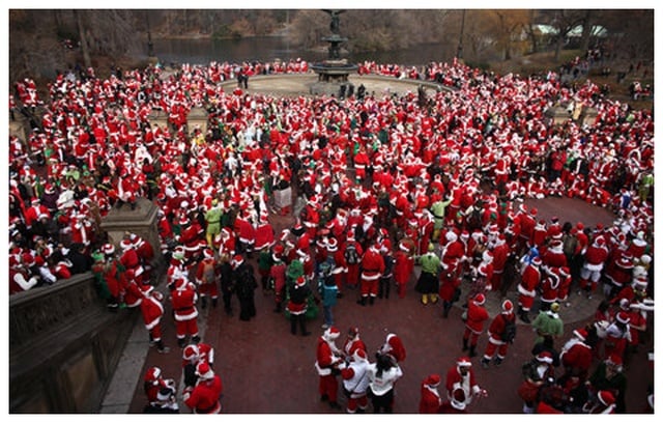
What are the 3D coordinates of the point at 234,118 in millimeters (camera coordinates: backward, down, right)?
(-19859, -3839, -4010)

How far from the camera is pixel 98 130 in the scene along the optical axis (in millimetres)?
15781

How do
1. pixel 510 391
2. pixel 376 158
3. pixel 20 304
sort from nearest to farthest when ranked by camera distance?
pixel 20 304, pixel 510 391, pixel 376 158

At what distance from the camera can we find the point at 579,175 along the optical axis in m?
14.7

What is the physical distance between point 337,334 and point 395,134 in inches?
433

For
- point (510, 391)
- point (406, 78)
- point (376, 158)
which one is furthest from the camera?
point (406, 78)

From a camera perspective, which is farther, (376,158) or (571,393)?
(376,158)

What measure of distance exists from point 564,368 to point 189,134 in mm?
14858

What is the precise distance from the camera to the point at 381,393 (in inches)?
237

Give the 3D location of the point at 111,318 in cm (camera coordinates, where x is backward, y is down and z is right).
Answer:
(-717, 160, -329)

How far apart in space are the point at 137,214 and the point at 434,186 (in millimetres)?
6903

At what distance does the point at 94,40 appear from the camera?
3831 cm

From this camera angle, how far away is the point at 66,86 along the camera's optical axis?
23953 mm

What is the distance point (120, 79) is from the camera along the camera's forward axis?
30156 mm

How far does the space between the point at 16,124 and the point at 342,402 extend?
1624 cm

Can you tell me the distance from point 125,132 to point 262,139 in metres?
4.58

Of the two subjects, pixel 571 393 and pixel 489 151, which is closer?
pixel 571 393

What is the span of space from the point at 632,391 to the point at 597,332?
0.98 m

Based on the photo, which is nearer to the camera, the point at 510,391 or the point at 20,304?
the point at 20,304

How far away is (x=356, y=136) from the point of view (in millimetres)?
16484

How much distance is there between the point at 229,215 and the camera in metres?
10.6

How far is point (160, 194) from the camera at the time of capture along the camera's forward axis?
39.4 feet

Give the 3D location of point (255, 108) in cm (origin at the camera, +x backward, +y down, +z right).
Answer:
(-2078, -447, -330)
